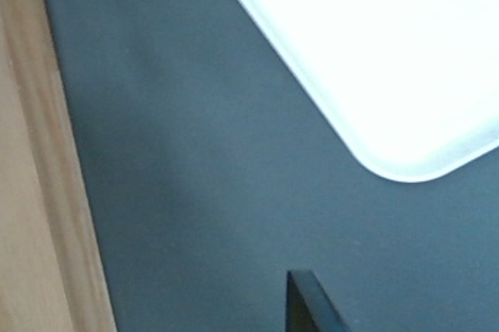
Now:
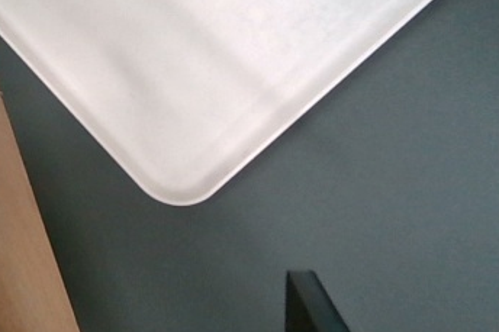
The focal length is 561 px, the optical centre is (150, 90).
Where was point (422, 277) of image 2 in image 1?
out of view
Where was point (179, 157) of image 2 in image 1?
[403, 126]
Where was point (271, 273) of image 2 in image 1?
[486, 269]
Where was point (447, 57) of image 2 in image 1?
out of view
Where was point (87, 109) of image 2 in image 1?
[298, 57]
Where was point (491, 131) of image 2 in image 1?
out of view
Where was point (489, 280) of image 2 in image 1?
out of view
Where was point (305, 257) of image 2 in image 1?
out of view
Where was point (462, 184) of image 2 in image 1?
out of view
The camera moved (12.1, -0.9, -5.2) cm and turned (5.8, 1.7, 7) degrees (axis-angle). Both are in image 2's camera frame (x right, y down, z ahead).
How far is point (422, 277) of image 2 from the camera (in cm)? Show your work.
Match in image 1: out of view, so can't triangulate
Estimated depth ≈ 34.5 cm
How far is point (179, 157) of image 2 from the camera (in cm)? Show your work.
Match in image 1: (403, 126)
Lens distortion: small
With the camera's turn undone = (403, 126) rotated by (-5.8, -1.7, -7) degrees = (391, 152)
Shift in x = 391 − 179 = 212 px
Pixels from centre = 391 − 150 = 241 px
Depth = (focal length × move right − pixels from centre × move ahead) ÷ shift = (561 × 12.1 − 241 × (-5.2)) ÷ 212 = (6788.1 − (-1253.2)) ÷ 212 = 8041.3 ÷ 212 = 37.9 cm
